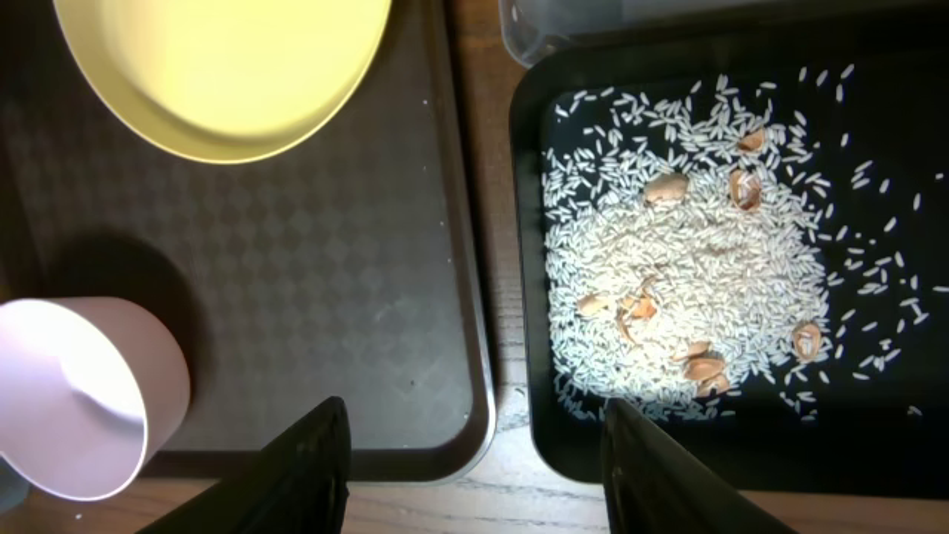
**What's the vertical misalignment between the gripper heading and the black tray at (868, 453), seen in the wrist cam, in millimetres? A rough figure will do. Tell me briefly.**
The black tray at (868, 453) is 103 mm down.

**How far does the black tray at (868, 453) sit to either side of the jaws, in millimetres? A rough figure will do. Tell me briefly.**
I'd say 187 mm to the right.

